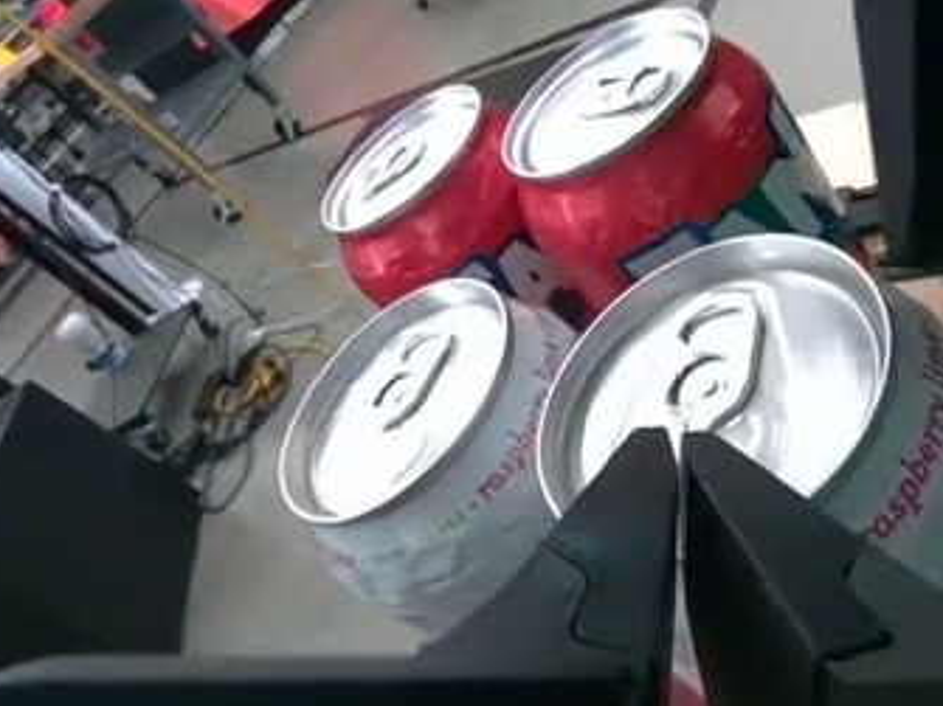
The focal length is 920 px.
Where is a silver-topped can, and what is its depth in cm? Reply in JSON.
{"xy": [406, 457], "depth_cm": 15.4}
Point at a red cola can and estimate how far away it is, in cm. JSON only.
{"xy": [657, 150], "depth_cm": 18.2}
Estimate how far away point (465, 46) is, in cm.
359.2
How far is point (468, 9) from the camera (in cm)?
382.9
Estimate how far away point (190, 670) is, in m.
0.034
